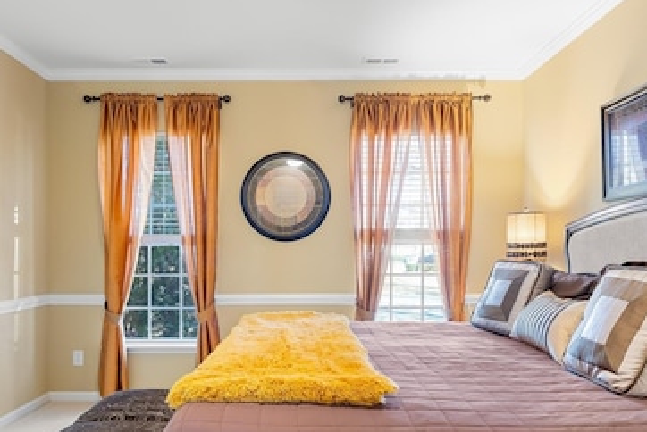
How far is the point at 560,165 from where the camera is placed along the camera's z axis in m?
3.65

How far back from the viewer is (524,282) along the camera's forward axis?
8.83 ft

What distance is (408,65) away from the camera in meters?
4.14

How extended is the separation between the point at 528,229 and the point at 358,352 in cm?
224

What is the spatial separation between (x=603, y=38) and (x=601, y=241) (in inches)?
49.2

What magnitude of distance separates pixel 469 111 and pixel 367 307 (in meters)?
1.78

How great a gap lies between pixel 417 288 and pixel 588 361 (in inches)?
103

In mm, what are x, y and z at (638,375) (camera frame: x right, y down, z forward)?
(935, 475, 1465)

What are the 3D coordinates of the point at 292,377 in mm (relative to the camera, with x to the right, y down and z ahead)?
(-85, 453, 1416)

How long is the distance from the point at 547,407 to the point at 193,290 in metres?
3.23

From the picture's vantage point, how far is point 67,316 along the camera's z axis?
4252 mm

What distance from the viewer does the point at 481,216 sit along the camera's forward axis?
4265 millimetres

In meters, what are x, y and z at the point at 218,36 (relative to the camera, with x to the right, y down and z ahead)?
(-0.70, -1.20, 3.69)

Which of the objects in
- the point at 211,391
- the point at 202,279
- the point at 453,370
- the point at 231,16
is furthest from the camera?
the point at 202,279

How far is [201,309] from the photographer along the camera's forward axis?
4121 millimetres

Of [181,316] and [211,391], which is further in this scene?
[181,316]

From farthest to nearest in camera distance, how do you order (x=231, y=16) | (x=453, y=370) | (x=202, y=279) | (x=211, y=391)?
(x=202, y=279) > (x=231, y=16) > (x=453, y=370) > (x=211, y=391)

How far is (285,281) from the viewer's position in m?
4.22

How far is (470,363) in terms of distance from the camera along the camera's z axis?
6.38ft

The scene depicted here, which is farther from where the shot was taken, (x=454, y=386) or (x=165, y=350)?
(x=165, y=350)

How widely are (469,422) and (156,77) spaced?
3902mm

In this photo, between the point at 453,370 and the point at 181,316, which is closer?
the point at 453,370

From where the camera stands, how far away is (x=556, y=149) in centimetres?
371
